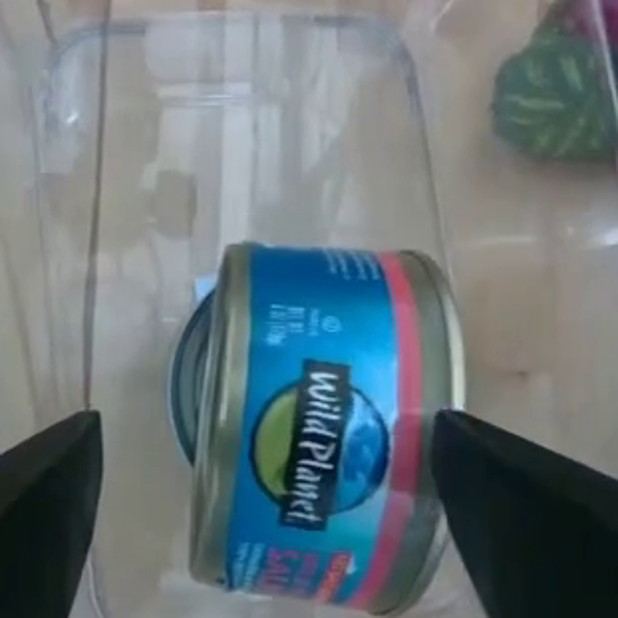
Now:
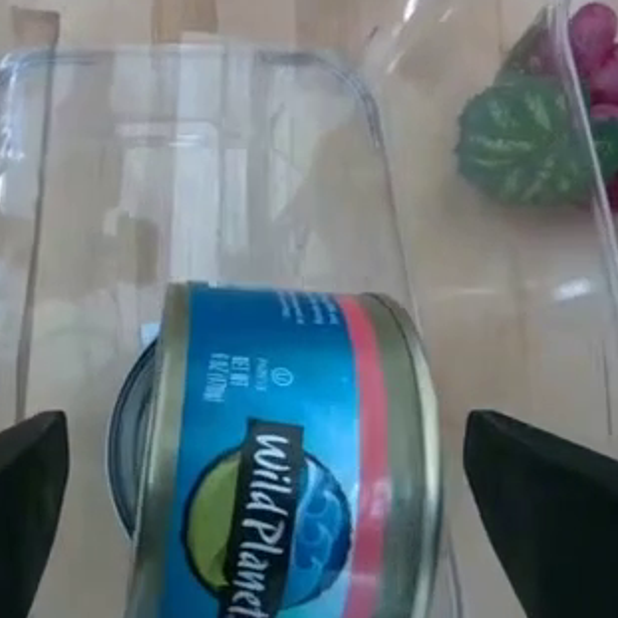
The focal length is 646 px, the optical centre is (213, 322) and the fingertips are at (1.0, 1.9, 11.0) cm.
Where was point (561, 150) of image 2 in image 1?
[592, 110]
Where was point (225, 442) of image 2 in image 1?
[285, 378]
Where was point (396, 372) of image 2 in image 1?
[429, 319]
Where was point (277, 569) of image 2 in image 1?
[328, 481]
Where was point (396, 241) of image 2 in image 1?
[430, 193]
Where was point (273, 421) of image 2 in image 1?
[325, 361]
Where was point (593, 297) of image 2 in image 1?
out of view
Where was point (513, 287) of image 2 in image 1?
[544, 237]
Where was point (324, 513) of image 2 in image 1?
[367, 437]
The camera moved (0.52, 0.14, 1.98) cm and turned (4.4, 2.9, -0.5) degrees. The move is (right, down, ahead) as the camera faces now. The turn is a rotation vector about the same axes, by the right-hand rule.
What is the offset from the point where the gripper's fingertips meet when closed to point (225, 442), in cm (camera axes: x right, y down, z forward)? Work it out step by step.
In image 1: (285, 378)
Lens distortion: small
With the camera's turn undone = (285, 378) rotated by (-4.4, -2.9, 0.5) degrees = (252, 429)
Parallax in x = 252 - 225 = 27 px
Pixels from centre = 252 - 213 = 39 px
Depth = (focal length · move right - pixels from centre · move ahead) / parallax = (646 · 0.52 - 39 · 1.98) / 27 = (335.92 - 77.22) / 27 = 258.7 / 27 = 9.6 cm
Right of the camera = (x - centre x) · depth / focal length = (225 - 213) · 9.6 / 646 = 0.2 cm
Down from the camera = (y - centre y) · depth / focal length = (442 - 322) · 9.6 / 646 = 1.8 cm
Offset = (right, down, depth) - fingertips = (0.2, 1.8, 9.6) - (1.0, 1.9, 11.0) = (-0.8, -0.1, -1.4) cm
If I closed now, would that point be between the fingertips? yes
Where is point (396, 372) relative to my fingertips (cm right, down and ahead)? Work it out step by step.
In image 1: (429, 319)
Lens distortion: small
With the camera's turn undone = (429, 319) rotated by (-4.4, -2.9, 0.5) degrees = (394, 370)
Parallax in x = 394 - 396 = -2 px, too small to triangulate
Estimated depth ≈ 10.6 cm
Right of the camera = (x - centre x) · depth / focal length = (396 - 213) · 10.6 / 646 = 3.0 cm
Down from the camera = (y - centre y) · depth / focal length = (372 - 322) · 10.6 / 646 = 0.8 cm
Offset = (right, down, depth) - fingertips = (3.0, 0.8, 10.6) - (1.0, 1.9, 11.0) = (2.0, -1.1, -0.4) cm
If I closed now, would that point be between the fingertips? maybe
